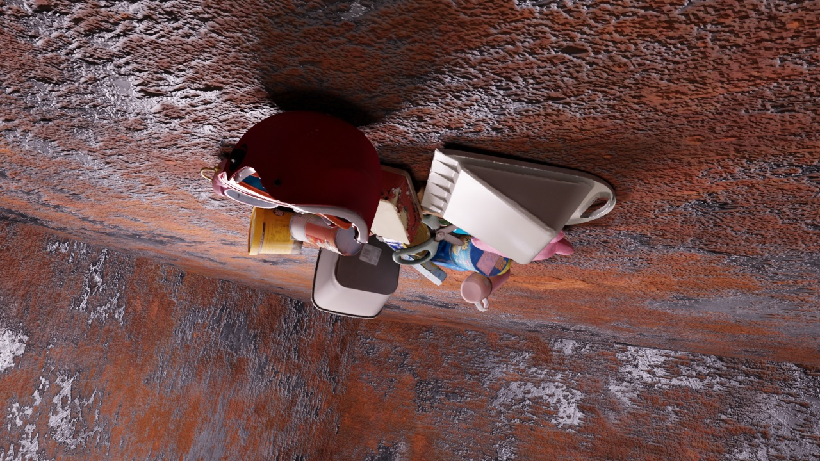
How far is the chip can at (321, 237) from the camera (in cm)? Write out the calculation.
Opposite edges: (289, 222), (362, 245)
True span across the view ≈ 16.0 cm
Span in the image = √((362 − 289)² + (245 − 222)²) = 77 px
Focal length ≈ 590 px
Distance from the camera = focal length × true span / span in the image = 590 × 16.0 / 77 = 122.6 cm
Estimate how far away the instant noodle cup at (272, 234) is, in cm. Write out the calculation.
Opposite edges: (247, 241), (302, 242)
True span across the view ≈ 12.6 cm
Span in the image = √((302 − 247)² + (242 − 241)²) = 55 px
Distance from the camera = focal length × true span / span in the image = 590 × 12.6 / 55 = 135.2 cm
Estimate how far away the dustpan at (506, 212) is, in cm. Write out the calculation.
Opposite edges: (428, 176), (612, 208)
True span across the view ≈ 29.1 cm
Span in the image = √((612 − 428)² + (208 − 176)²) = 187 px
Distance from the camera = focal length × true span / span in the image = 590 × 29.1 / 187 = 91.8 cm
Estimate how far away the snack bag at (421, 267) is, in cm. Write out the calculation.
Opposite edges: (377, 236), (441, 283)
True span across the view ≈ 18.2 cm
Span in the image = √((441 − 377)² + (283 − 236)²) = 79 px
Distance from the camera = focal length × true span / span in the image = 590 × 18.2 / 79 = 135.9 cm
